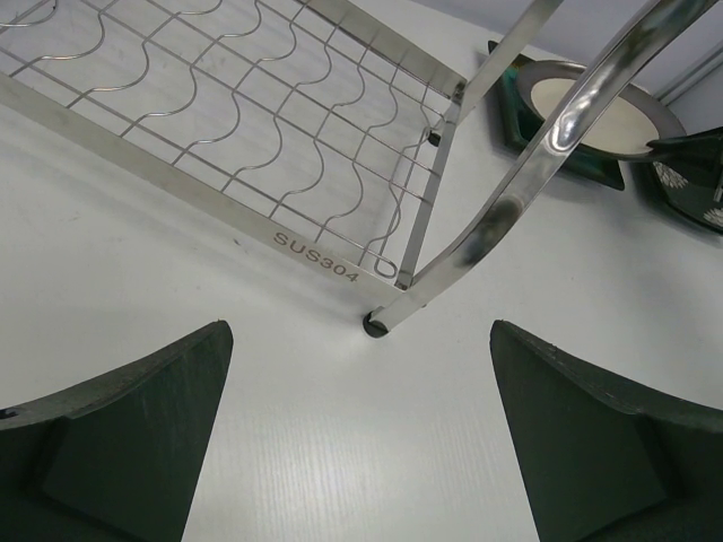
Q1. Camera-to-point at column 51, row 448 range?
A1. 6.5 cm

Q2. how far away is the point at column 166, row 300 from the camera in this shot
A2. 31.8 cm

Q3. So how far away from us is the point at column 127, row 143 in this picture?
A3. 28.5 cm

